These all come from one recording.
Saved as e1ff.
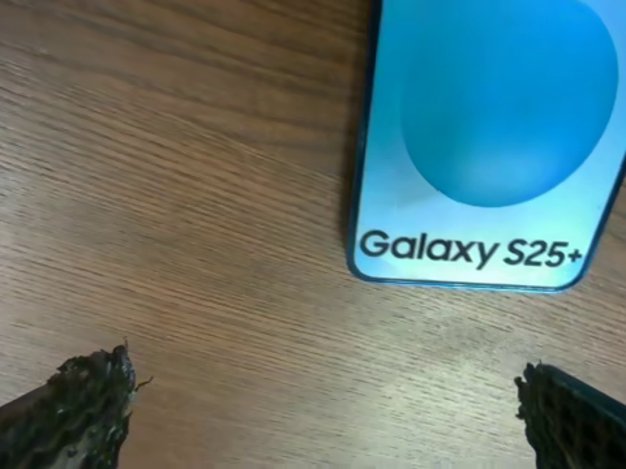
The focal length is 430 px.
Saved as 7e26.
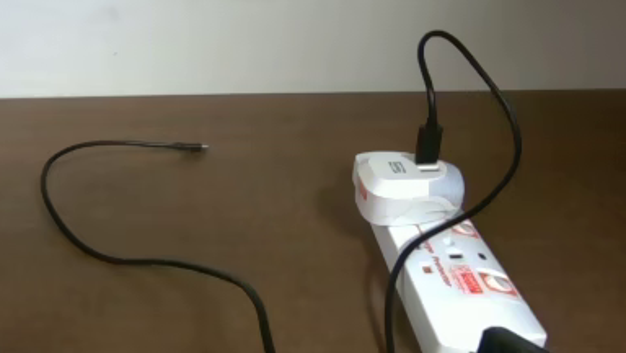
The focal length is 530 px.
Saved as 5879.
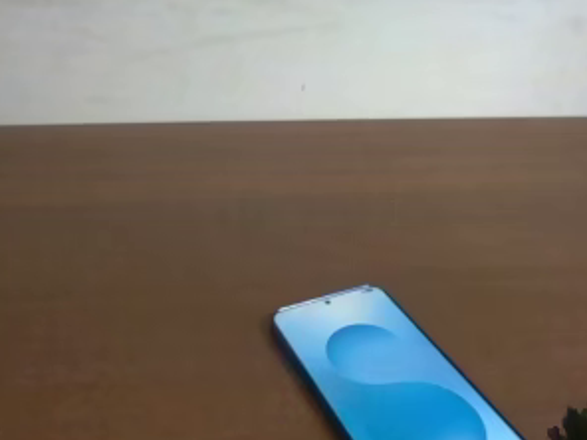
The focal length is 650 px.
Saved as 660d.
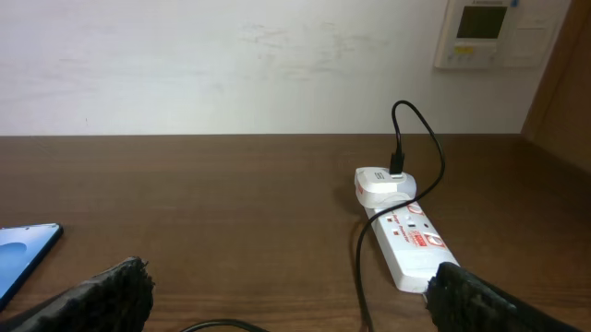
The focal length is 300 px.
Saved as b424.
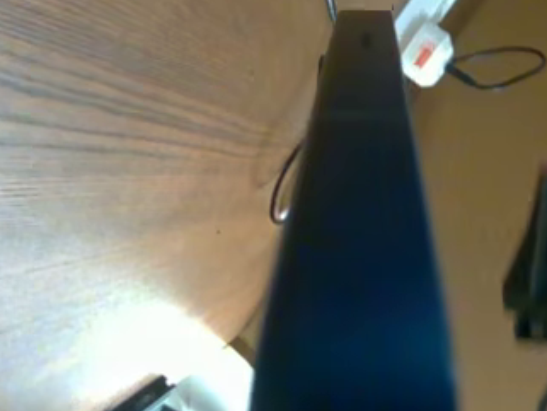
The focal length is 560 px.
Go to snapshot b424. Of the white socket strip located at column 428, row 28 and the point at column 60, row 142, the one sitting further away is the white socket strip located at column 428, row 28.
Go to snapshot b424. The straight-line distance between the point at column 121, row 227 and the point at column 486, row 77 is 28.2 inches.
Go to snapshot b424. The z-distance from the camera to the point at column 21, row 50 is 7.4 inches.
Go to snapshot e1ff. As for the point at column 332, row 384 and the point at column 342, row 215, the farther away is the point at column 332, row 384.
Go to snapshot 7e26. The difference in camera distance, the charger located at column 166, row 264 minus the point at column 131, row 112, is -7.8 inches.
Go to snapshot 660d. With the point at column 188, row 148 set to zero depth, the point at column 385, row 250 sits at -9.4 inches.
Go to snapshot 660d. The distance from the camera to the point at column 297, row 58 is 22.2 inches.
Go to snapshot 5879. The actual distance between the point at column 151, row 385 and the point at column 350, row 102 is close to 15.3 inches.
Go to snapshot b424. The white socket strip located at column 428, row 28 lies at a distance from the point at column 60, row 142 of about 14.1 inches.
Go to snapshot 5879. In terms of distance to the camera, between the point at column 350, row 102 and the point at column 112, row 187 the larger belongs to the point at column 350, row 102.
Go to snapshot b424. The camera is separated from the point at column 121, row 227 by 12.9 inches.
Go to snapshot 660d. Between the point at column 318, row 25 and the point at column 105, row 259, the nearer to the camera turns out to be the point at column 105, row 259.
